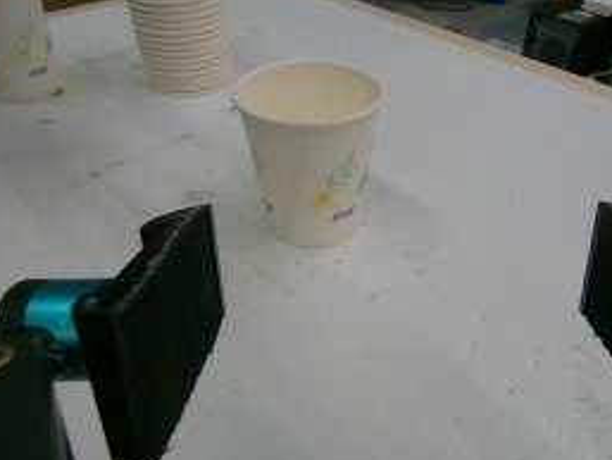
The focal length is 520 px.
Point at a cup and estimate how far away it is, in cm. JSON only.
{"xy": [310, 151], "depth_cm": 23.7}
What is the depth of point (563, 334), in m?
0.247
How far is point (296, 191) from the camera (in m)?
0.256
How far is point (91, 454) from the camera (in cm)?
19.7
